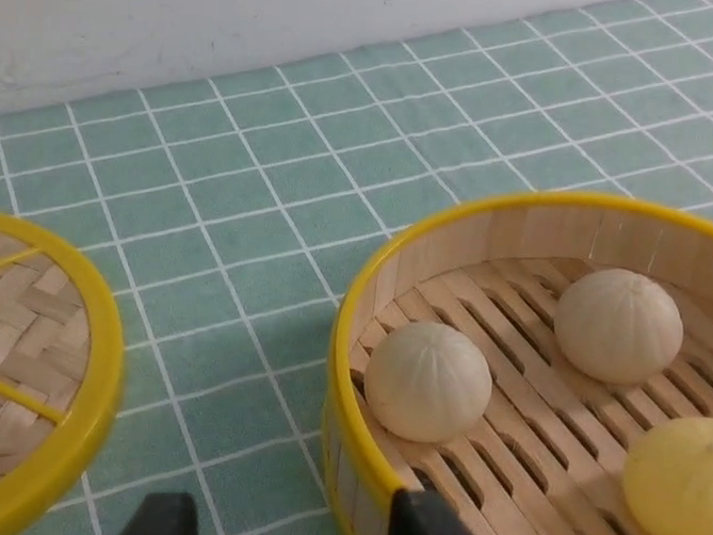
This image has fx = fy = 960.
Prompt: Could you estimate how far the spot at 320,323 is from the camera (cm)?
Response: Depth: 50.5cm.

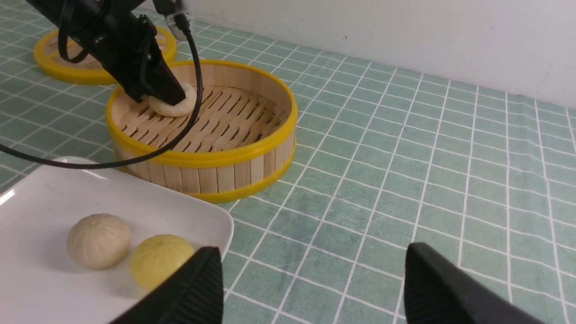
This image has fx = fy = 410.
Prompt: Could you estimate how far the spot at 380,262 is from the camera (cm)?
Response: Depth: 40.7cm.

